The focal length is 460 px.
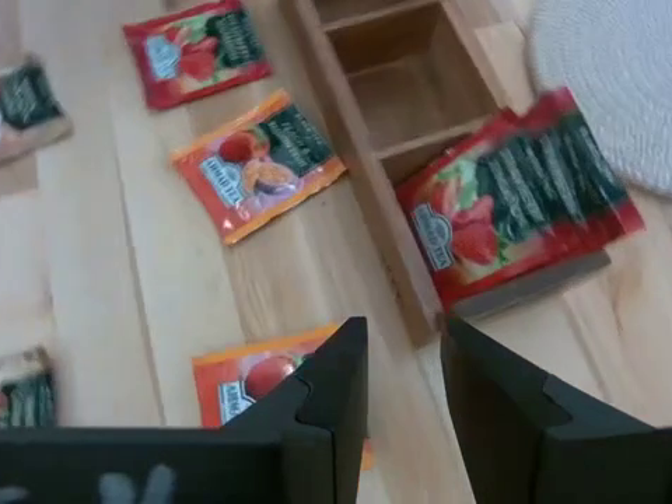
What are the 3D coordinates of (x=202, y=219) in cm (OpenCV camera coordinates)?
(-7.1, -1.8, 24.8)

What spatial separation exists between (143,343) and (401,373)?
0.127 m

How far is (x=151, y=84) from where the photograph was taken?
0.274m

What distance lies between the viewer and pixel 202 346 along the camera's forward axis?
0.225 meters

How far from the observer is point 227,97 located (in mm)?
274

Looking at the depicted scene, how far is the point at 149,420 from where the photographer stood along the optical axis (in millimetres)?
215

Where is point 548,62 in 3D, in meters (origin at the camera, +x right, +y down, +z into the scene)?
(0.129, -0.115, 0.269)

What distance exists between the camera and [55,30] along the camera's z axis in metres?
0.294

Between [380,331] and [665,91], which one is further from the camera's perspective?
[665,91]

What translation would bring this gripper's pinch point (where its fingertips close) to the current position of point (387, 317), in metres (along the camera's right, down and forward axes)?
(0.009, 0.013, 0.119)

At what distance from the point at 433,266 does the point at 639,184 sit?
0.436 feet

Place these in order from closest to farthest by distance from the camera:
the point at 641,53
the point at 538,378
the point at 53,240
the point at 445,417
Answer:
the point at 538,378, the point at 445,417, the point at 53,240, the point at 641,53

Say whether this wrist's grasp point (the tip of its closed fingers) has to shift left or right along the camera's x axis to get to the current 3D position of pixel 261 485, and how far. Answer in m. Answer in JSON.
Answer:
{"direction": "left", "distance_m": 0.023}

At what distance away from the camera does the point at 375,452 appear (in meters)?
0.206

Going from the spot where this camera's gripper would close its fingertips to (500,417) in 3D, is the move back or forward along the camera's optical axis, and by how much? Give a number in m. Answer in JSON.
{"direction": "back", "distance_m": 0.038}

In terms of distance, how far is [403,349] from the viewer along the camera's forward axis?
22.2 cm

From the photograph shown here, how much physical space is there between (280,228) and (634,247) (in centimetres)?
19.2

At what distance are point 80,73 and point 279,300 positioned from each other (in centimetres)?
18.9

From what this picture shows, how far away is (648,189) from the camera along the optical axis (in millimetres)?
244

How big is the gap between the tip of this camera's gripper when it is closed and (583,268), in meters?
0.098

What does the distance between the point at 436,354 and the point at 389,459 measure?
5.3cm

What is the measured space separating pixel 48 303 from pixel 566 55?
0.323m

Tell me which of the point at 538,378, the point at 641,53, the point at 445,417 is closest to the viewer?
the point at 538,378

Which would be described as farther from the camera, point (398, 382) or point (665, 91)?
point (665, 91)

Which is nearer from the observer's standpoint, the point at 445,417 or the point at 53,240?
the point at 445,417

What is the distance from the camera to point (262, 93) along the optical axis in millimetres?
275

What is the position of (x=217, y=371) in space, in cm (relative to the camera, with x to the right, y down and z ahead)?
(-5.6, 5.7, 21.8)
